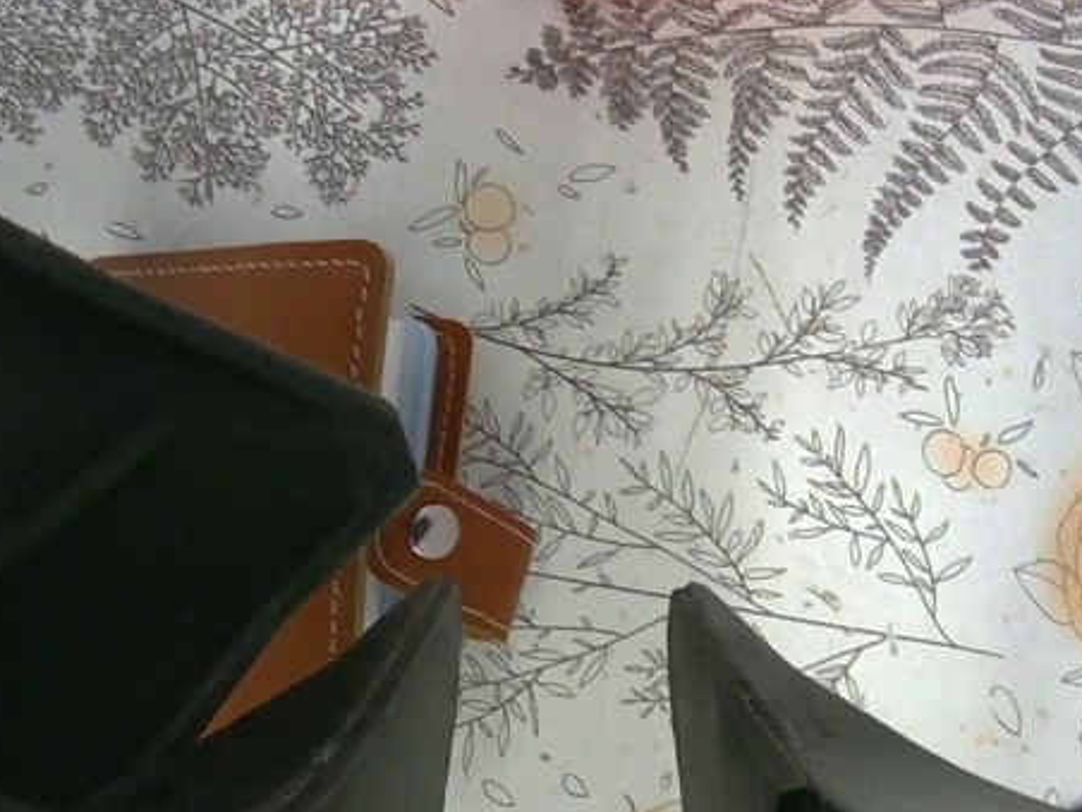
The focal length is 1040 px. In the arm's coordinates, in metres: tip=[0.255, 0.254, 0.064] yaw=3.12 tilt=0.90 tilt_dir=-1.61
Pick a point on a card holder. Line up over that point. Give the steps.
Card holder: at (300, 291)
Where the gripper would land: (562, 580)
Error right in the image ≈ -0.040 m
Error up in the image ≈ 0.049 m
Image right, in the arm's axes = (cos(yaw), sin(yaw)) = (cos(3.12), sin(3.12)) = (-1.000, 0.022)
Image up, in the arm's axes = (-sin(yaw), cos(yaw)) = (-0.022, -1.000)
Move = error right * image right + error up * image up = -0.040 * (-1.000, 0.022) + 0.049 * (-0.022, -1.000) = (0.039, -0.050) m
New position = tip + move = (0.255, 0.254) + (0.039, -0.050) = (0.294, 0.204) m
Distance to move = sqrt(0.039^2 + (-0.050)^2) = 0.063 m
Lined up before moving (within 0.02 m)? 0.063 >= 0.02, so no
